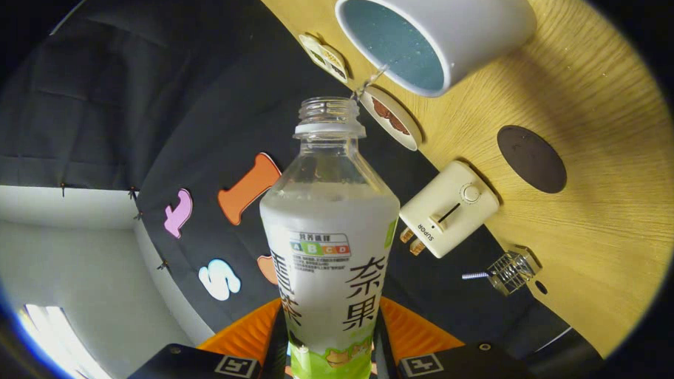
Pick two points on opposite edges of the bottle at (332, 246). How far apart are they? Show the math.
Physical size ≈ 4.8 cm
Edges: (266, 235), (387, 256)
Size in pixels = √((387 − 266)² + (256 − 235)²) = 123 px
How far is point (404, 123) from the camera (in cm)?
42.5
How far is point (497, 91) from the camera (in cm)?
16.3
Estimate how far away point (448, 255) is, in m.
0.608
